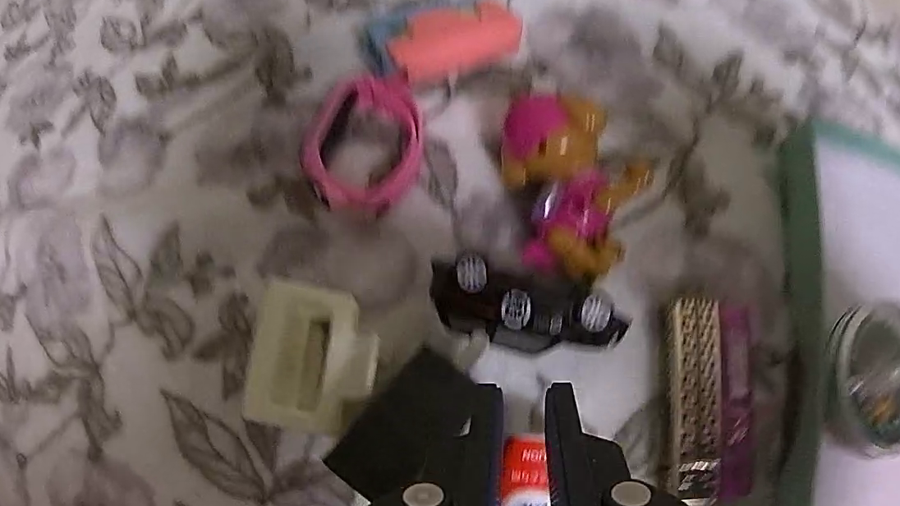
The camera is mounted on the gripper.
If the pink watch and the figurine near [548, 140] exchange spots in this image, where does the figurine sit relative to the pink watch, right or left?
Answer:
left
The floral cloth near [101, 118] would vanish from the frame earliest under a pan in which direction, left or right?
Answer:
right
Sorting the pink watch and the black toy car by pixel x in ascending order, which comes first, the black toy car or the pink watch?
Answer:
the pink watch
